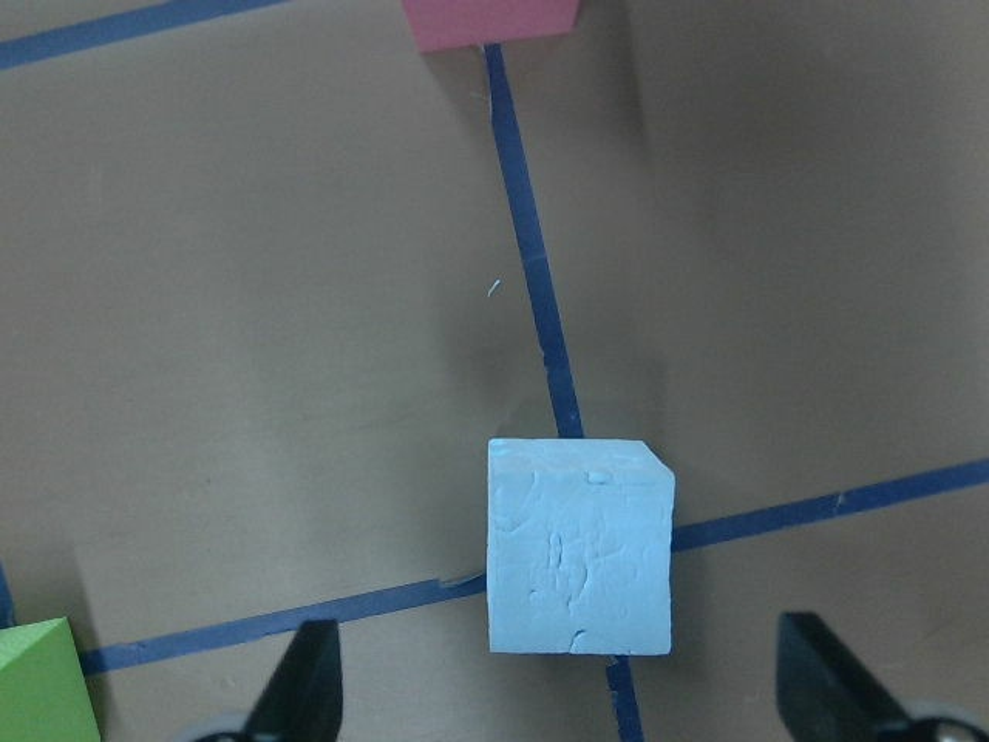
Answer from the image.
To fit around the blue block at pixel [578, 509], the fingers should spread 0.06 m.
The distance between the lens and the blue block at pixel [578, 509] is 0.23 m.
